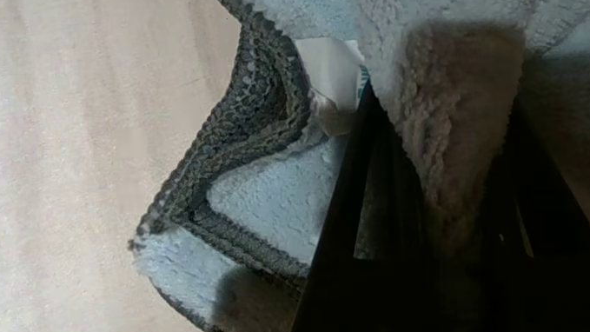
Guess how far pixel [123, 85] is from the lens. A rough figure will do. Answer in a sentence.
From the look of it, pixel [123, 85] is 16 cm from the camera.
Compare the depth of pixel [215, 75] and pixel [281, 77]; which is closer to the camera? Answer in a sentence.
Of the two, pixel [215, 75] and pixel [281, 77], the one nearest the camera is pixel [281, 77].
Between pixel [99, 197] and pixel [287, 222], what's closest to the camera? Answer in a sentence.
Of pixel [287, 222] and pixel [99, 197], the one nearer the lens is pixel [287, 222].
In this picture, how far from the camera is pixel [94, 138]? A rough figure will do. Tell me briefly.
Looking through the camera, pixel [94, 138] is about 16 cm away.
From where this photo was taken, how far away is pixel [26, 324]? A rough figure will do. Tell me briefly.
Pixel [26, 324] has a depth from the camera of 16 cm.
